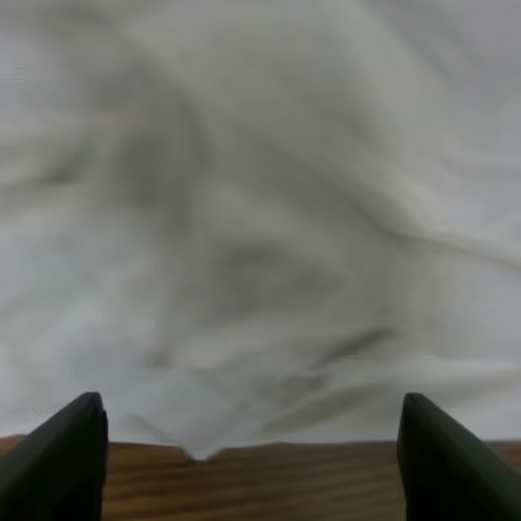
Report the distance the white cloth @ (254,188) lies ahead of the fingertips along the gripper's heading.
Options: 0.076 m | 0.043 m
0.076 m
